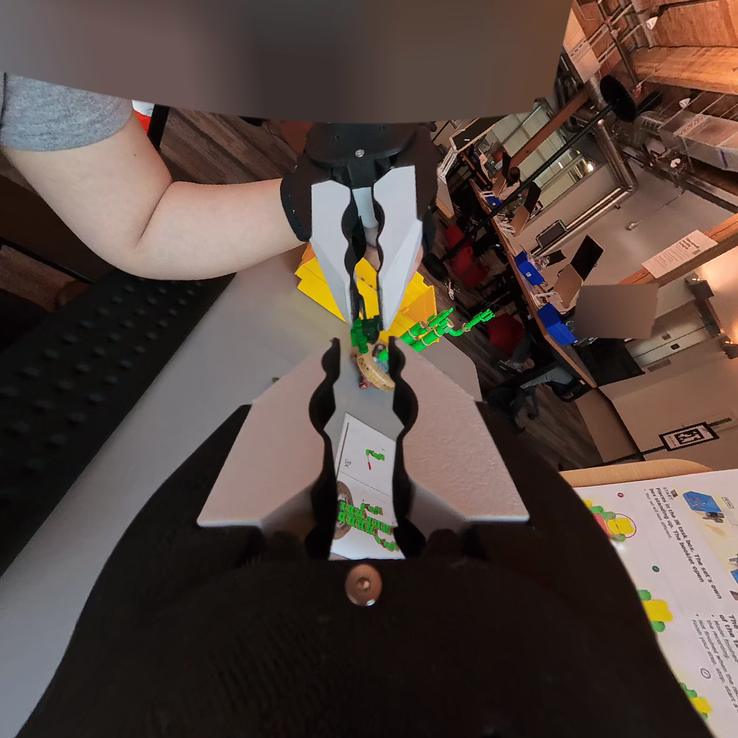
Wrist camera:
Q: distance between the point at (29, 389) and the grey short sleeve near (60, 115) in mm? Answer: 210
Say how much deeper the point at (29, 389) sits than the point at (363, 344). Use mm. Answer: 73
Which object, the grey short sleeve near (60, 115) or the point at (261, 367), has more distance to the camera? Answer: point at (261, 367)
